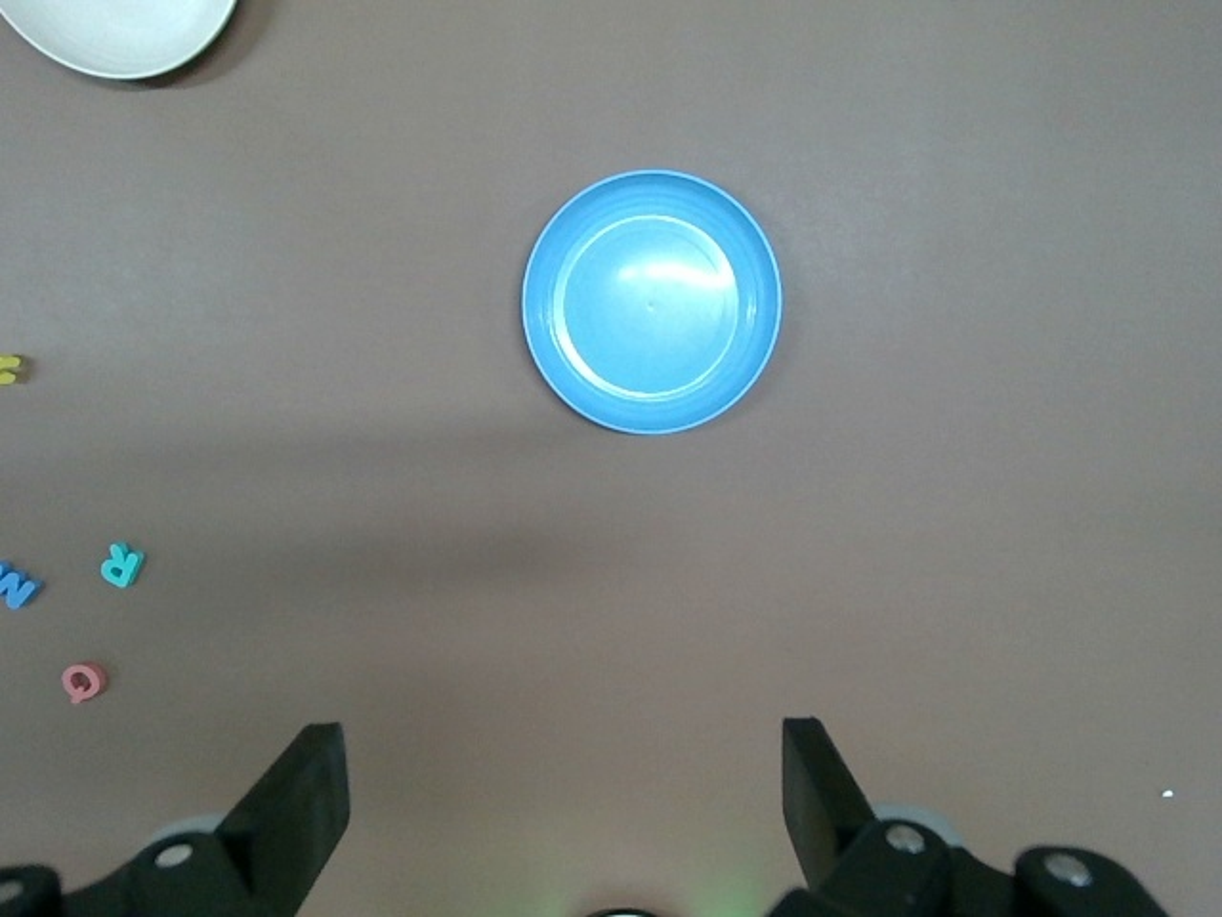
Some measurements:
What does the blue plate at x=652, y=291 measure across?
19.7cm
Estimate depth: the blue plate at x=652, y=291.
58.0cm
